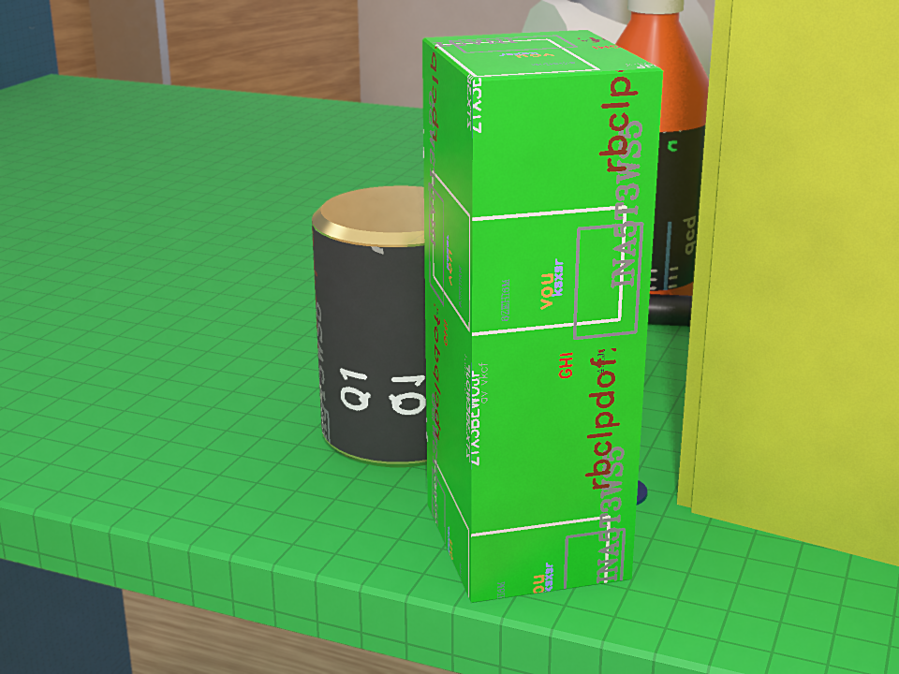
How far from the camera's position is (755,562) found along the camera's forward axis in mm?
508

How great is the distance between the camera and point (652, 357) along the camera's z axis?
68.7 cm

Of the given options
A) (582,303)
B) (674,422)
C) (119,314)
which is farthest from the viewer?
(119,314)

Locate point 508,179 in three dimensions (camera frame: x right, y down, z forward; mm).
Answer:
(19, -51, 421)

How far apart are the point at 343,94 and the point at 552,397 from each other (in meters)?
4.16

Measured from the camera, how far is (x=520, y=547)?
0.48 metres

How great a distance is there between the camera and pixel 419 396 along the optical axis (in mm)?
561

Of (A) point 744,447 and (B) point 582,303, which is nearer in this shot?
(B) point 582,303

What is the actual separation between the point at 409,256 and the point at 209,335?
21.7 cm

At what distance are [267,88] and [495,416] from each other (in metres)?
3.97

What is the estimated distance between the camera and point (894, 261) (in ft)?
1.52

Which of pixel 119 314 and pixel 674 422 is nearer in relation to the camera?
pixel 674 422

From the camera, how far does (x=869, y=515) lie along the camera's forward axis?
50.4cm

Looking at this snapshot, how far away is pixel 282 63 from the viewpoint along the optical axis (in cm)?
429.4

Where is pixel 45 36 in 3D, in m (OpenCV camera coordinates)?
(-0.411, -0.306, 1.325)

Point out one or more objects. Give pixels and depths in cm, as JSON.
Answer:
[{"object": "can", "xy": [372, 324], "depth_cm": 54.8}]

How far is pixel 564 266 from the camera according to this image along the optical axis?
0.44m

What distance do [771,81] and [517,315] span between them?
4.95 inches
